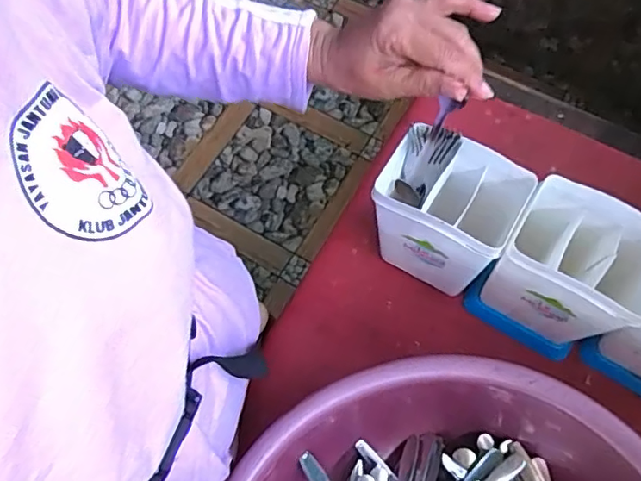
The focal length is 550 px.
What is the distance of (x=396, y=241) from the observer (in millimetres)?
547

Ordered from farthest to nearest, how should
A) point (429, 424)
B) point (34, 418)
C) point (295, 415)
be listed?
point (429, 424) → point (295, 415) → point (34, 418)

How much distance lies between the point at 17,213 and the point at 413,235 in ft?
1.19

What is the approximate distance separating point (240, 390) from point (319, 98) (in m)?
1.22

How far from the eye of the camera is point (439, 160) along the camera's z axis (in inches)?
19.95

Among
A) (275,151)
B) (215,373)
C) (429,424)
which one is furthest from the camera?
(275,151)

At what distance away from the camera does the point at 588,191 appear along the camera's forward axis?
1.541ft

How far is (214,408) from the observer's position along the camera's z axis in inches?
15.18

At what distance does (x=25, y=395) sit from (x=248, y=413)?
35.5cm

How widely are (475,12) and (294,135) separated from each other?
45.37 inches

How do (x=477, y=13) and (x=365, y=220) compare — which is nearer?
(x=477, y=13)

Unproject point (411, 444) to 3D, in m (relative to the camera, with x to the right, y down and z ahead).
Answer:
(0.088, 0.198, 0.530)

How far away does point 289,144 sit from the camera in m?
1.49

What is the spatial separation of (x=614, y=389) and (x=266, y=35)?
0.48 m

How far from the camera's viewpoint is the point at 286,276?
135.0cm

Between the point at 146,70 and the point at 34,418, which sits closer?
the point at 34,418

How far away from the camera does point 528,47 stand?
1635mm

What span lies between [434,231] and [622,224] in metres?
0.17

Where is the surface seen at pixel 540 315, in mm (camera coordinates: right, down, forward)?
(214, 73, 528)

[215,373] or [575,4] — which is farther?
[575,4]

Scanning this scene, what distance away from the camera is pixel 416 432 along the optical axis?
0.53 m

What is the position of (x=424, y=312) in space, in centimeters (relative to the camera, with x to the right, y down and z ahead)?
(11.4, 7.9, 59.9)

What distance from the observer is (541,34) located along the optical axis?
158.5 centimetres
